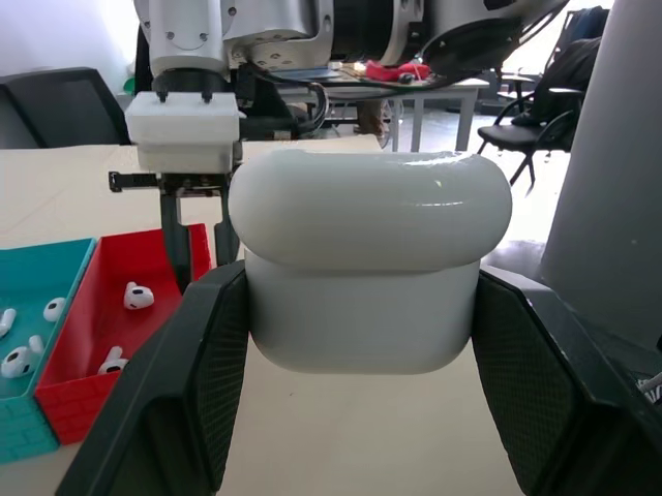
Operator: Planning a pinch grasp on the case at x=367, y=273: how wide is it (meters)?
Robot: From the image, the width of the case at x=367, y=273 is estimated at 0.049 meters.
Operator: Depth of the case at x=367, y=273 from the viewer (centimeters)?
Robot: Relative to the camera, the case at x=367, y=273 sits at a depth of 8.0 centimeters.
